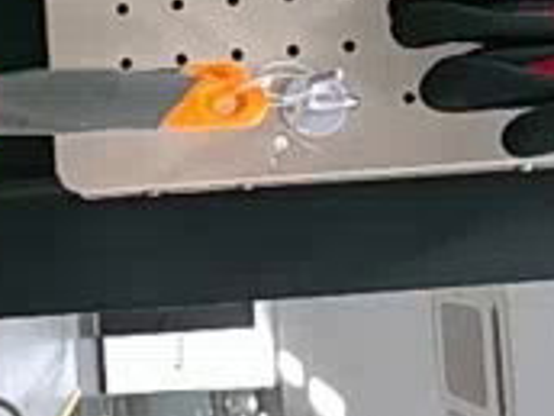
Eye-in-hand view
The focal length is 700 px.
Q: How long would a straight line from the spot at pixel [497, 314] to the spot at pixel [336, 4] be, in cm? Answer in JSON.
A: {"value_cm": 243.1}
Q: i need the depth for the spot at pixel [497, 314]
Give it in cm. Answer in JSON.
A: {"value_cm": 265.1}
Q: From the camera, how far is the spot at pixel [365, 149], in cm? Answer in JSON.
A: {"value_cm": 38.0}
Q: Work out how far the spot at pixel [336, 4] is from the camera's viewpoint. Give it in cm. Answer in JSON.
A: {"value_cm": 38.0}
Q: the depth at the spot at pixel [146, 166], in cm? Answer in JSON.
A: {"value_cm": 36.1}
